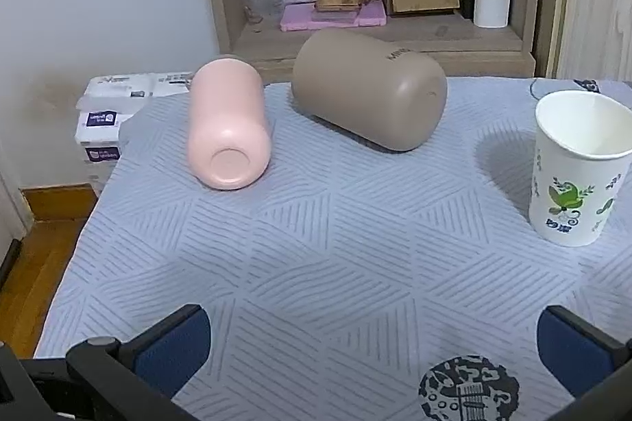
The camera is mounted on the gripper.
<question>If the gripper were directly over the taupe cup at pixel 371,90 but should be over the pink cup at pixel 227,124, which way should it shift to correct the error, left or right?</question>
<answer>left</answer>
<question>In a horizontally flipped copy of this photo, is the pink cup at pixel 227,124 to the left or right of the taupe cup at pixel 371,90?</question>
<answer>right</answer>
